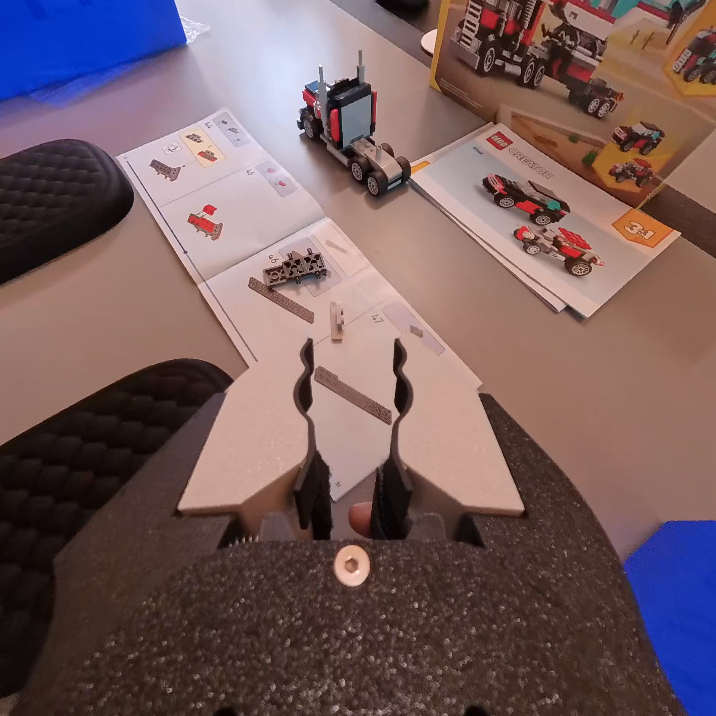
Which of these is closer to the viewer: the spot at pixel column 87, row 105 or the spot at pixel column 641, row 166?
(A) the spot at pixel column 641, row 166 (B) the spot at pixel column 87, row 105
A
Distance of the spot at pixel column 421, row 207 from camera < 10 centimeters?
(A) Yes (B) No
B
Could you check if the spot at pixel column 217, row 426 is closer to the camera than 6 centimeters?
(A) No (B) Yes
A
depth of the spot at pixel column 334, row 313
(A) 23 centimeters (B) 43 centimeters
A
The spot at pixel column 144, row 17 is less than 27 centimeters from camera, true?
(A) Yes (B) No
B
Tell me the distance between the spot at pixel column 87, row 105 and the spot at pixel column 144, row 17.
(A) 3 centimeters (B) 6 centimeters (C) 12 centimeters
C
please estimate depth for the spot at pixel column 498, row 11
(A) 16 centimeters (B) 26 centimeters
B
